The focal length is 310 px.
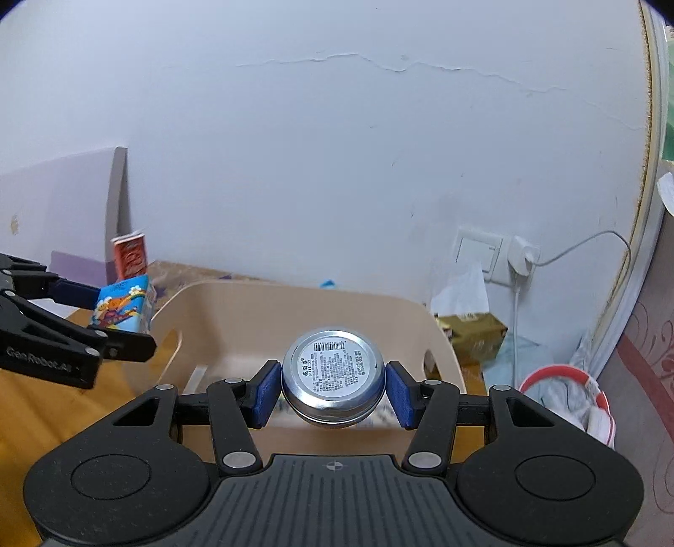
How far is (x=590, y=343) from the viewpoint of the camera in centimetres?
51.2

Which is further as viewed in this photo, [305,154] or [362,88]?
[305,154]

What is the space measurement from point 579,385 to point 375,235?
1.563ft

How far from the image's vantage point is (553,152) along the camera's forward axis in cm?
40.9

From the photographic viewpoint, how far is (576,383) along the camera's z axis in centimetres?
42.4

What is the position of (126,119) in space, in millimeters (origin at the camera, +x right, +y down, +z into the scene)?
(-508, -435, 564)

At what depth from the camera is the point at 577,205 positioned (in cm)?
43.5

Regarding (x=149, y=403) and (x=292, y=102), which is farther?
(x=292, y=102)

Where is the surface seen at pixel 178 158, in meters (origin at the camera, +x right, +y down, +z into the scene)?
(-0.335, -0.301, 0.584)

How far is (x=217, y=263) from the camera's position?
673mm

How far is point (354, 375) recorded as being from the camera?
0.126 meters

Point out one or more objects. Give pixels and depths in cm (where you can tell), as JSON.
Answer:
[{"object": "basket", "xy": [294, 294], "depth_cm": 37.6}, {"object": "round silver tin", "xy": [332, 374], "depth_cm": 12.6}, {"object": "red-rimmed bin", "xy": [566, 396], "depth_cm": 42.8}, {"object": "gold tissue box", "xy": [471, 332], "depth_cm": 41.9}, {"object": "tissue pack", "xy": [122, 309]}]

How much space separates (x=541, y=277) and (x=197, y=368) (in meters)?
0.604

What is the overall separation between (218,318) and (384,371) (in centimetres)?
30.8

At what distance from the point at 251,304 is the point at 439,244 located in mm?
349

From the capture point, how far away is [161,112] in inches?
21.34

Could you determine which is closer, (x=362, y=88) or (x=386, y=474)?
(x=386, y=474)

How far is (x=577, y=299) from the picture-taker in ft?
1.656
